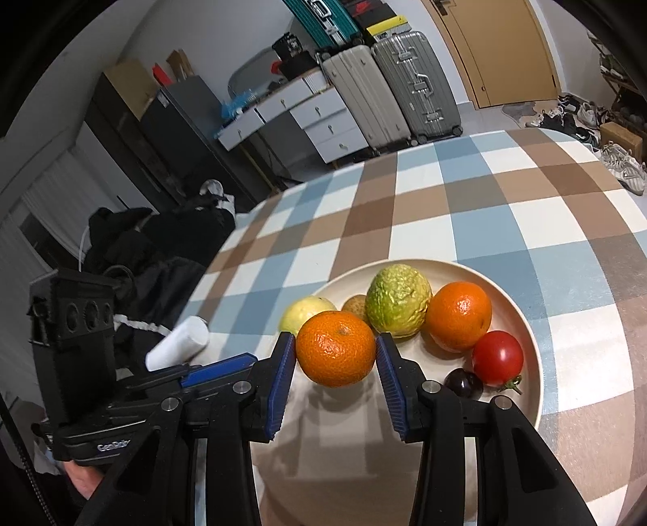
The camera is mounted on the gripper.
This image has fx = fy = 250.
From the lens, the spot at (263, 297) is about 302 mm away.
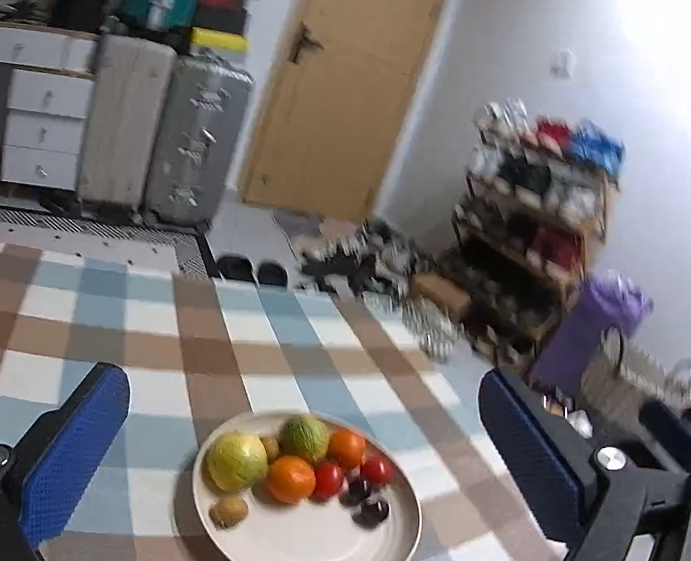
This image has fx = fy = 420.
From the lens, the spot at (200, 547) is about 269 mm away.
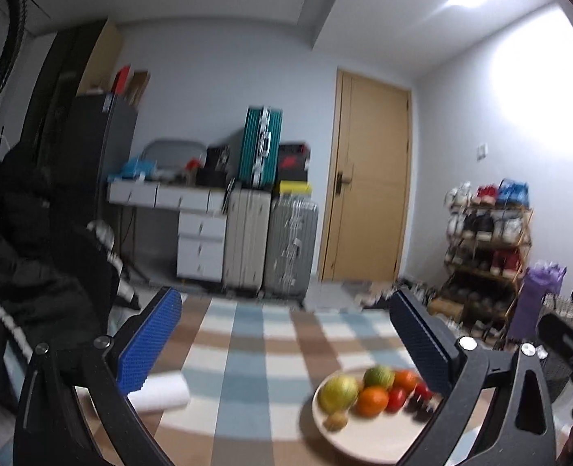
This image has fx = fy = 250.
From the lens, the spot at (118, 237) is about 1935 mm away.
